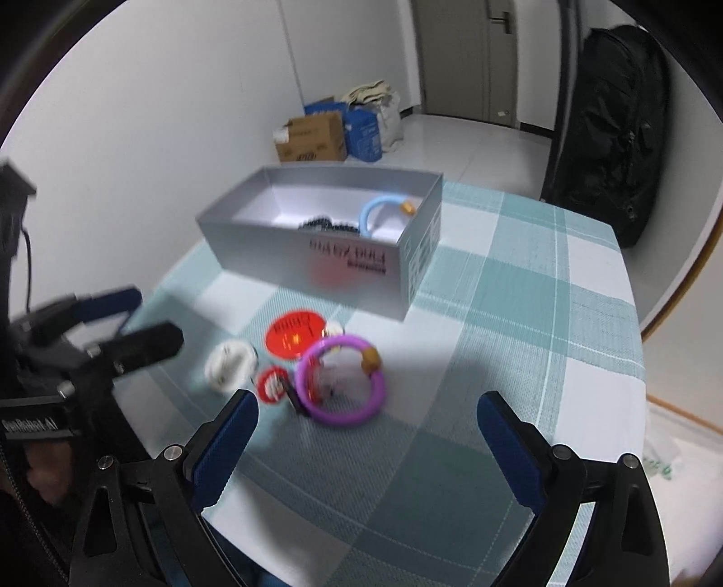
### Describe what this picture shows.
Gripper jaws reach over a blue-green and white checked tabletop holding an open grey box, a purple ring and some small red and white items, with a door, cardboard box and black bag in the background.

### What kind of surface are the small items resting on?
They are resting on a table covered with a checked cloth.

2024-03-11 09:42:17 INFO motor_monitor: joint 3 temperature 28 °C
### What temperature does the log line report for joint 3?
28 °C

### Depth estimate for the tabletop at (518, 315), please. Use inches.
6.6 inches

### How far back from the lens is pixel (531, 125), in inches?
61.1 inches

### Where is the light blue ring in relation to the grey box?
The light blue ring is inside the grey box.

